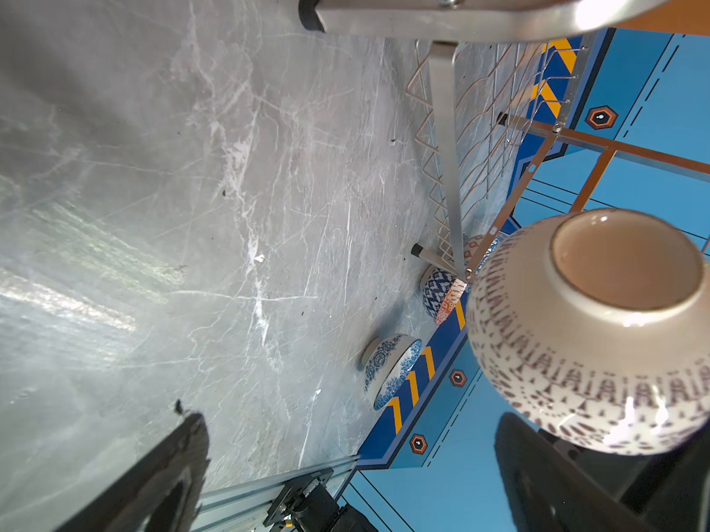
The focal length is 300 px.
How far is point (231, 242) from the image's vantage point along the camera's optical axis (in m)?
0.18

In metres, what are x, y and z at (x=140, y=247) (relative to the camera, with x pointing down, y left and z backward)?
(-0.009, 0.105, -0.145)

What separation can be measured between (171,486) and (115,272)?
10.8 centimetres

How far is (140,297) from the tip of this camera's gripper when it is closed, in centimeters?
13.2

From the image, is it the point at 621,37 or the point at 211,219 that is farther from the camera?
the point at 621,37

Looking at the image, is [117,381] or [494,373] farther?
[117,381]

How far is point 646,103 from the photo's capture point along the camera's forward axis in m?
0.47

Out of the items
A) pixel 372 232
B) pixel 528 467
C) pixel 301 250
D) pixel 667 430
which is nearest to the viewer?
pixel 528 467

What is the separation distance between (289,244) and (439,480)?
791 millimetres

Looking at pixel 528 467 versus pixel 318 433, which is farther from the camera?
pixel 318 433

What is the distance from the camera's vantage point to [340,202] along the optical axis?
0.809 feet

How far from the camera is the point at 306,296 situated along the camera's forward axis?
0.898ft

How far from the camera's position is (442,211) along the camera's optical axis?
44.0 centimetres

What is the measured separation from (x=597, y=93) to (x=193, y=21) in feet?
2.07

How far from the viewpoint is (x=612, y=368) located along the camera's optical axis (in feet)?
0.37

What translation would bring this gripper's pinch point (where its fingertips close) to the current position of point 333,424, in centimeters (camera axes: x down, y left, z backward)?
(20.2, 3.7, -41.7)

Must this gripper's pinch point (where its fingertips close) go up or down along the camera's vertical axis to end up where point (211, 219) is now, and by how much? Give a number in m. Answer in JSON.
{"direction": "up", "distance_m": 0.074}

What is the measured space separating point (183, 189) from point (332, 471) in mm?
646

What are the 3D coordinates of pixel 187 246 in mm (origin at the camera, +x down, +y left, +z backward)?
(-10, 92, -163)

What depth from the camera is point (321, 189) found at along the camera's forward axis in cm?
22.3

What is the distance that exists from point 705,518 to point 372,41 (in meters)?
0.28

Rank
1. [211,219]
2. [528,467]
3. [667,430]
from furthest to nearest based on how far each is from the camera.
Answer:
[211,219], [667,430], [528,467]

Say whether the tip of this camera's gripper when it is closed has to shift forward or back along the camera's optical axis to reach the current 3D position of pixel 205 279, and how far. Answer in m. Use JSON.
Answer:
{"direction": "forward", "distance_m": 0.088}

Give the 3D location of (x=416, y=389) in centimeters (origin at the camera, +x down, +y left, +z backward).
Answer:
(32.9, -17.4, -85.8)

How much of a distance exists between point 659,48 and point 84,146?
658mm

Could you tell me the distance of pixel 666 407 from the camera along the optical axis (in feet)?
0.37

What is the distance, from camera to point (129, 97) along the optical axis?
0.12 metres
